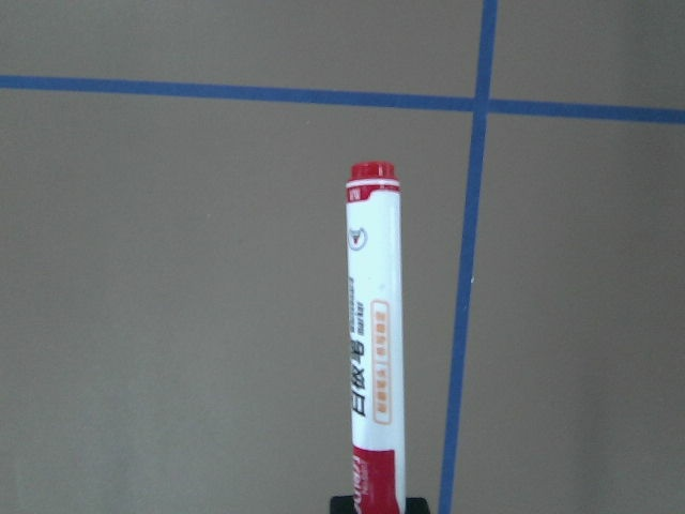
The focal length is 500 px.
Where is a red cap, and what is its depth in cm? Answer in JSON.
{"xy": [375, 168], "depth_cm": 12.4}
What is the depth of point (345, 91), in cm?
36.5
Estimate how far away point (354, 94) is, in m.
0.36
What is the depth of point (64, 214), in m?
0.41
